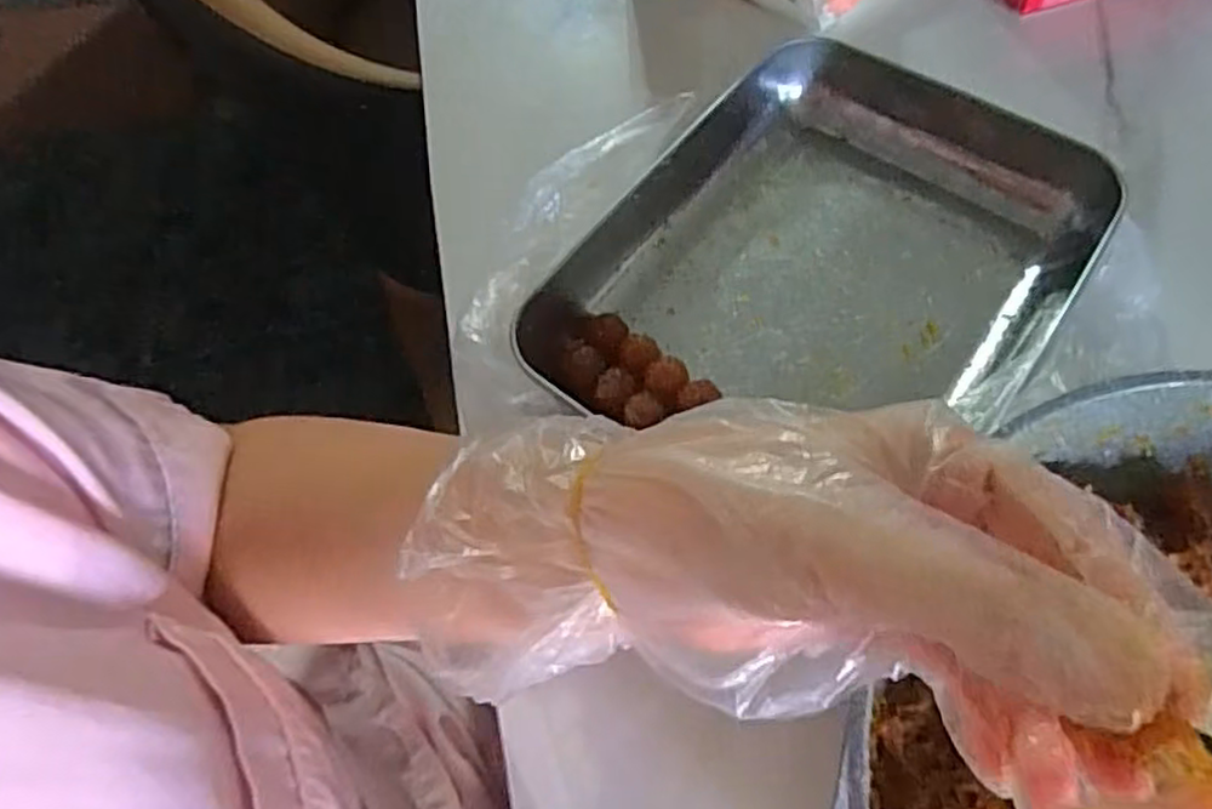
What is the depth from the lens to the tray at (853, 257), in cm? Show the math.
Edge pixels: (556, 265), (1100, 261)
Real size parallel to the image plane ≈ 26.5 cm
Size in the image = sqrt((1100 - 556)^2 + (265 - 261)^2) = 544 px
Focal length ≈ 840 px
Distance from the camera = focal length * real size / size in the image = 840 * 26.5 / 544 = 40.9 cm
